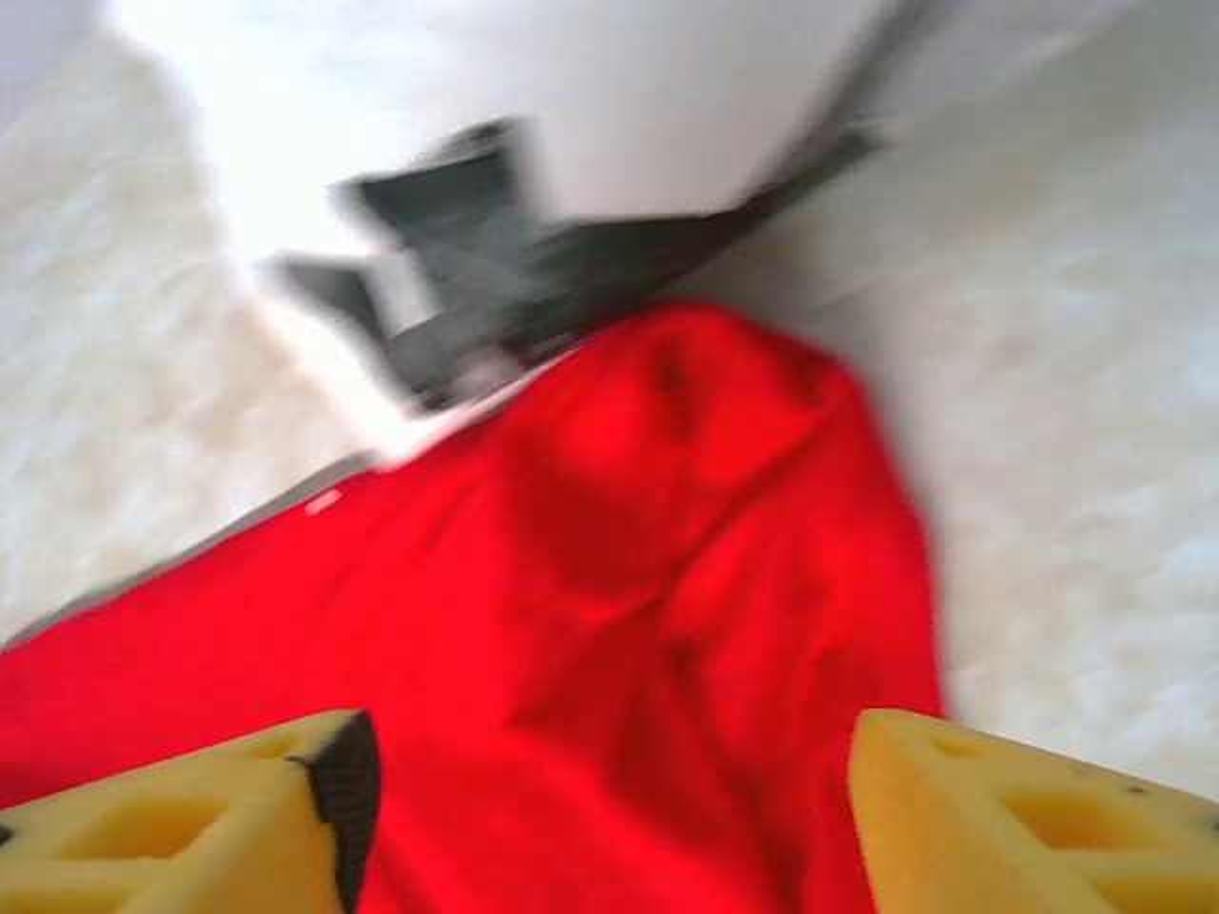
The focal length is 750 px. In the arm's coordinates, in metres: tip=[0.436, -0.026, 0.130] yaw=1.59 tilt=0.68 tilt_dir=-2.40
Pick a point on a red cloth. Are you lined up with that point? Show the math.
Red cloth: at (616, 619)
Going straight down, the gripper lands at: (810, 620)
Gap right in the picture ≈ -0.052 m
Gap up in the picture ≈ -0.002 m
Picture right, in the arm's axes = (cos(yaw), sin(yaw)) = (cos(1.59), sin(1.59)) = (-0.019, 1.000)
Picture up, in the arm's axes = (-sin(yaw), cos(yaw)) = (-1.000, -0.019)
Move = gap right × picture right + gap up × picture up = -0.052 × (-0.019, 1.000) + (-0.002) × (-1.000, -0.019) = (0.003, -0.052) m
New position = tip + move = (0.436, -0.026) + (0.003, -0.052) = (0.439, -0.078) m
Length of the move = √(0.003² + (-0.052)²) = 0.052 m
Lined up (within 0.02 m)? 0.052 ≥ 0.02, so no
